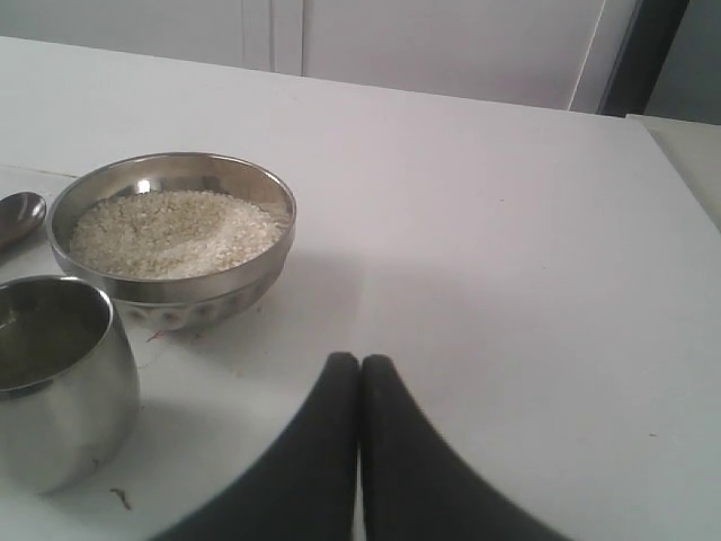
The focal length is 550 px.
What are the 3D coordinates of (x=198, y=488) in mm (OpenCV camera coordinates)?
(-75, 113, 262)

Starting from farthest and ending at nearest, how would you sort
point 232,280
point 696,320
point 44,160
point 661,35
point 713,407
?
point 661,35
point 44,160
point 696,320
point 713,407
point 232,280

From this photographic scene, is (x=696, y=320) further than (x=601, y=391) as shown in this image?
Yes

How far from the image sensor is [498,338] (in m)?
0.362

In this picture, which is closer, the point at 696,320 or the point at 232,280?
the point at 232,280

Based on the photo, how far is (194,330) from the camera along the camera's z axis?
34.3 centimetres

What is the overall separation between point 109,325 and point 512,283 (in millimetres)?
278

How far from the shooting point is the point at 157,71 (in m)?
0.689

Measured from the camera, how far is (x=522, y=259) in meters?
0.437

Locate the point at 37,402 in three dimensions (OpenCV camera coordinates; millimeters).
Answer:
(-127, 61, 221)

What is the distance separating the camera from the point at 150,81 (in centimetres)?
66.0

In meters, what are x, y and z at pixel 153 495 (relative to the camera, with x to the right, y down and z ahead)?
(-0.094, 0.114, 0.257)

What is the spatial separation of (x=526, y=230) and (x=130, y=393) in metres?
0.335

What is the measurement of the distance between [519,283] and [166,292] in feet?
0.827

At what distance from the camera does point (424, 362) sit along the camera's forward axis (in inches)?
13.31

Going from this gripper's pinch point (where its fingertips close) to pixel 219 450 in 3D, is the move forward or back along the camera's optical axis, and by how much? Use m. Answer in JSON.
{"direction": "forward", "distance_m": 0.158}

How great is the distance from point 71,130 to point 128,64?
19.1 centimetres

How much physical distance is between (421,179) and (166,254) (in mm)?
274

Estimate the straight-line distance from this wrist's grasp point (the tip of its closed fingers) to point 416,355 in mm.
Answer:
228

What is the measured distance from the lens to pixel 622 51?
110.2cm

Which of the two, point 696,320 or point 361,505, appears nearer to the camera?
point 361,505

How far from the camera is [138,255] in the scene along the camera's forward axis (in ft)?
1.060

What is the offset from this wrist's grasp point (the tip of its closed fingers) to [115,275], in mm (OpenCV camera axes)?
(-121, -18, 159)

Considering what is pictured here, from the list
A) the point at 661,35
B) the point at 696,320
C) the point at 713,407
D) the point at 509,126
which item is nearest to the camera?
the point at 713,407

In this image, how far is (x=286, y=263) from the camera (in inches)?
16.01

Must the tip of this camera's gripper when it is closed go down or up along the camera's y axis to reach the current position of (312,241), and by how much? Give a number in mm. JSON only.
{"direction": "up", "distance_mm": 36}

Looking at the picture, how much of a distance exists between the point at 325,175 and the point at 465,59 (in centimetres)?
70.7
